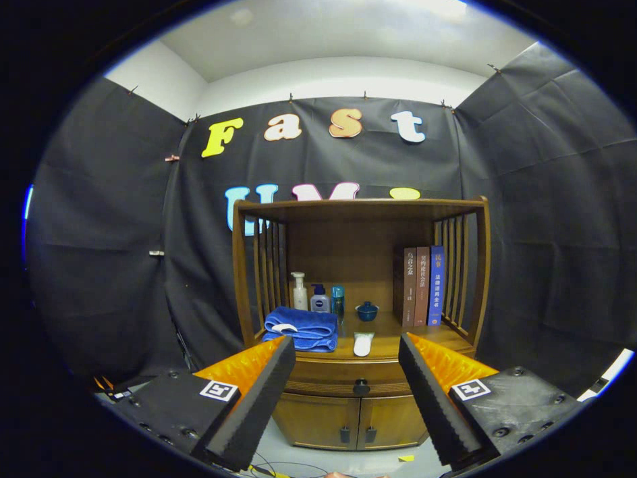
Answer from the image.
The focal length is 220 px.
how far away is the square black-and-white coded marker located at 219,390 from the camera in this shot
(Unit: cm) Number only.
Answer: 6.0
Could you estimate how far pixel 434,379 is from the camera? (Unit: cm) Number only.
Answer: 7.0
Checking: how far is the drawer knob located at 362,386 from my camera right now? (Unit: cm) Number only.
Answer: 37.2
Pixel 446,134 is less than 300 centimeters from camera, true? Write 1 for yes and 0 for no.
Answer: 1
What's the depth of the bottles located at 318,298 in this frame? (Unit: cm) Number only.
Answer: 67.7
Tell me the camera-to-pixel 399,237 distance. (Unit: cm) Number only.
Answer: 74.7
